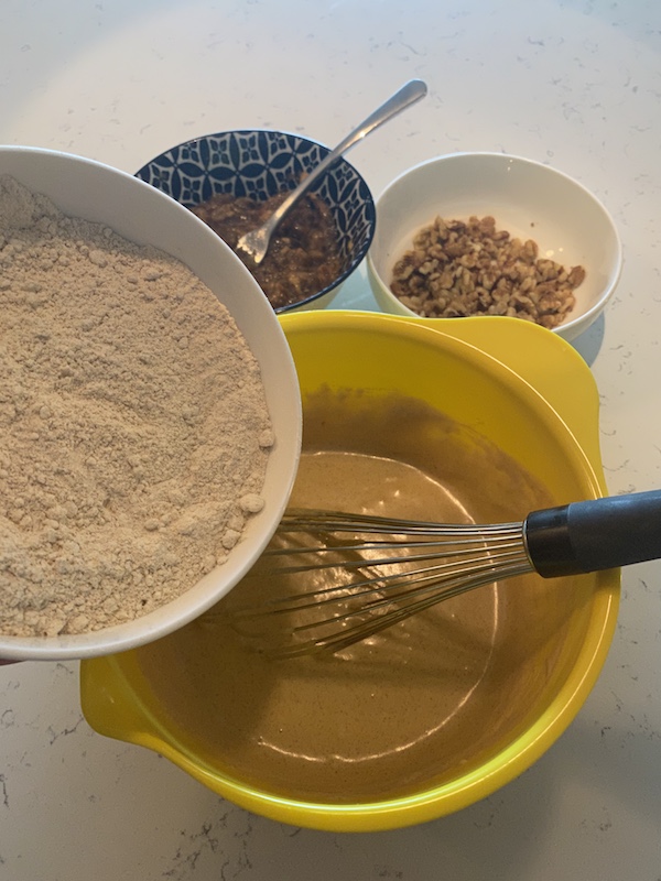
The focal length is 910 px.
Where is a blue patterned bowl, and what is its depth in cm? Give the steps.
Location: (266, 180)
Opposite edges: (173, 147), (374, 226)
Span in the image = √((374 - 173)² + (226 - 147)²) = 216 px
True span ≈ 12.2 cm
Distance from the camera = focal length × true span / span in the image = 910 × 12.2 / 216 = 51.4 cm
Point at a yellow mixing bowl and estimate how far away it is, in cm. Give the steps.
Location: (512, 417)
Opposite edges: (283, 818), (539, 329)
Span in the image = √((539 - 283)² + (818 - 329)²) = 552 px
True span ≈ 24.9 cm
Distance from the camera = focal length × true span / span in the image = 910 × 24.9 / 552 = 41.0 cm
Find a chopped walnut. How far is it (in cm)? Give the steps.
Location: (483, 274)
Opposite edges: (397, 263), (575, 287)
Span in the image = √((575 - 397)² + (287 - 263)²) = 180 px
True span ≈ 10.2 cm
Distance from the camera = focal length × true span / span in the image = 910 × 10.2 / 180 = 51.6 cm
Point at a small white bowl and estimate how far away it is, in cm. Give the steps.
Location: (512, 213)
Opposite edges: (378, 202), (620, 243)
Span in the image = √((620 - 378)² + (243 - 202)²) = 245 px
True span ≈ 14.5 cm
Distance from the camera = focal length × true span / span in the image = 910 × 14.5 / 245 = 53.9 cm
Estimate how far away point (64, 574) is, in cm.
31.9
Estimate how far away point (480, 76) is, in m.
0.609
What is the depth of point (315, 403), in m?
0.468
